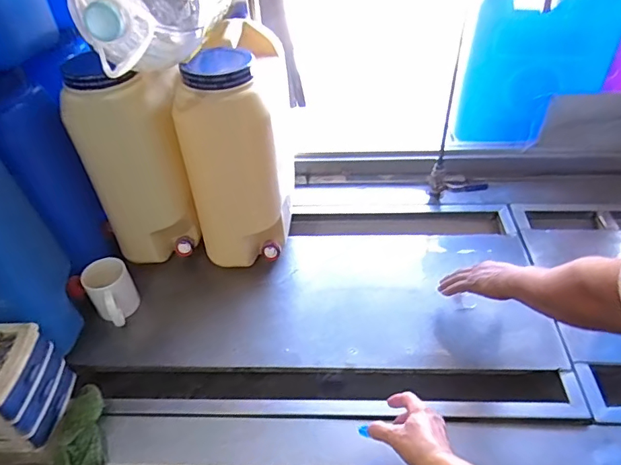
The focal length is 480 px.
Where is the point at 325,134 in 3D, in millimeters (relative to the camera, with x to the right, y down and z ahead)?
(54, -339, 1659)

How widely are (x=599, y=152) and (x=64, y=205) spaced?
4.065ft

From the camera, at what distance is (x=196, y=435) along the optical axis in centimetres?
79.0

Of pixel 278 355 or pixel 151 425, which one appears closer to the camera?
pixel 151 425

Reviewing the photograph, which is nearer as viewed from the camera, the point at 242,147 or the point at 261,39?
the point at 242,147

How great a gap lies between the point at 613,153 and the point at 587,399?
677 millimetres

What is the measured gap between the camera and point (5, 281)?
2.436ft

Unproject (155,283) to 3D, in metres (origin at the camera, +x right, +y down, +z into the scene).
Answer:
(-0.332, 0.109, 1.025)

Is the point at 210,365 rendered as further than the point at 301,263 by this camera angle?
No

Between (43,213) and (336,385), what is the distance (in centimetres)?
64.2

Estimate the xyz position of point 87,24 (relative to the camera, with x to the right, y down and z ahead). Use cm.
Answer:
(-27.3, -25.5, 58.7)

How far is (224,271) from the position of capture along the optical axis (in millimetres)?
1064

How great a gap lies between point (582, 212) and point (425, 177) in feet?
1.256

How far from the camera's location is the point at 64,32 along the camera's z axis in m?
0.854

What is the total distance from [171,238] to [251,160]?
1.068 feet

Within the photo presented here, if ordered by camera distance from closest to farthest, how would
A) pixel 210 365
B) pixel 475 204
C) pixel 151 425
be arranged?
pixel 151 425 < pixel 210 365 < pixel 475 204

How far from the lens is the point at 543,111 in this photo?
1164mm

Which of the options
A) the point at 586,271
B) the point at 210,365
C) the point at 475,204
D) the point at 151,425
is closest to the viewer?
the point at 586,271

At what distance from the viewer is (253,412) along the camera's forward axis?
808mm

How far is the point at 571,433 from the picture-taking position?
0.763 metres

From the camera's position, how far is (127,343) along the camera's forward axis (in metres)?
0.937

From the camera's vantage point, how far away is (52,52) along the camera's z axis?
839 millimetres

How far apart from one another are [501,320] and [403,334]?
0.209 m
